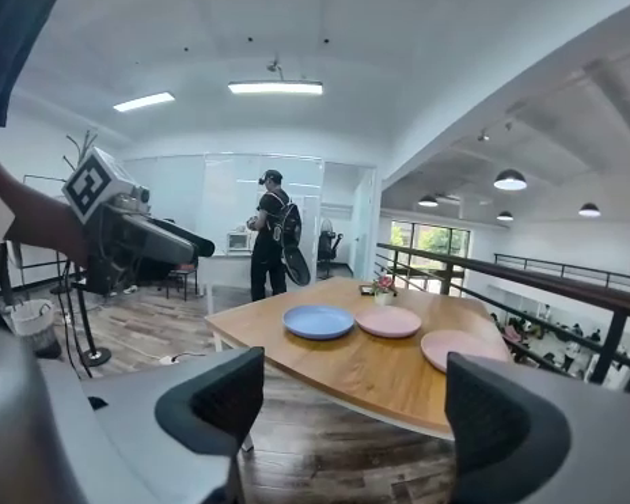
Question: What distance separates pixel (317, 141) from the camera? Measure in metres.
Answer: 3.30

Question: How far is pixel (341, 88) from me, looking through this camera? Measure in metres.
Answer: 2.69

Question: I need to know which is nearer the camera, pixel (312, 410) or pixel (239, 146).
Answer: pixel (312, 410)

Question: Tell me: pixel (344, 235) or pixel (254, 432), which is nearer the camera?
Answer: pixel (254, 432)

